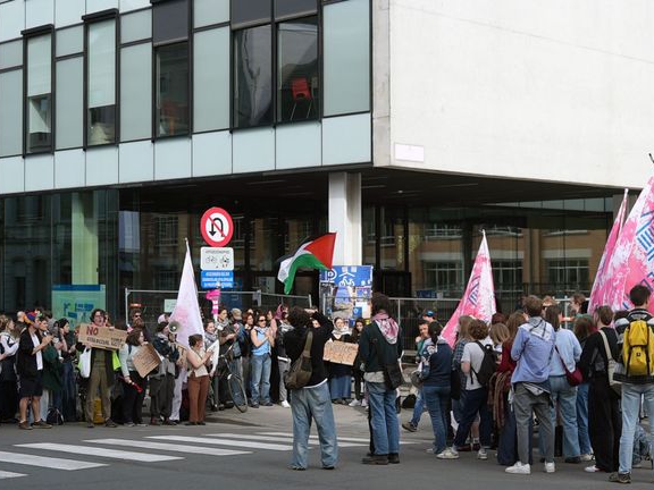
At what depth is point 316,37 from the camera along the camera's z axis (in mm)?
26589

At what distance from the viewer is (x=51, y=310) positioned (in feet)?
110

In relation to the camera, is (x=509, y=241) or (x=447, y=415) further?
(x=509, y=241)

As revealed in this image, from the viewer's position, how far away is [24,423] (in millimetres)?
20310

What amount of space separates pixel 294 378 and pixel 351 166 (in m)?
12.6

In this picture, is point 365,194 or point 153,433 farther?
point 365,194

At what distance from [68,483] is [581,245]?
91.6ft

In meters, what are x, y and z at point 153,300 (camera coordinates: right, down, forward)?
(-3.92, 1.25, 27.70)

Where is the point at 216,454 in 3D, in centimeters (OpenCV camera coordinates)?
(-141, 267, 1561)

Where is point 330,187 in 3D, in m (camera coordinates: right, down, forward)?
(0.09, -1.29, 27.47)

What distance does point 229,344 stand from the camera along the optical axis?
22.9 m

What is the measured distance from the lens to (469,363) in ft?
49.1

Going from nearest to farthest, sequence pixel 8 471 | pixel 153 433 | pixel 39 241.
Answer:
pixel 8 471 < pixel 153 433 < pixel 39 241

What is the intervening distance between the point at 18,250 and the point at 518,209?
49.5 ft

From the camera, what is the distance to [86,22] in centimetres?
3217

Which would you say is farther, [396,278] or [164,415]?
[396,278]

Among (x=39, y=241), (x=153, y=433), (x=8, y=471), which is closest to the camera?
(x=8, y=471)

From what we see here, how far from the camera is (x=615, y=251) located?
47.3 feet

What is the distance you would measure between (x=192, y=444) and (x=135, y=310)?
28.3ft

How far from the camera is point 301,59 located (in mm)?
26970

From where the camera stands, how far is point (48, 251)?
112ft

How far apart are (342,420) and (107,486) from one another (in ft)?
31.3

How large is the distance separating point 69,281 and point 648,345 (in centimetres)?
2306
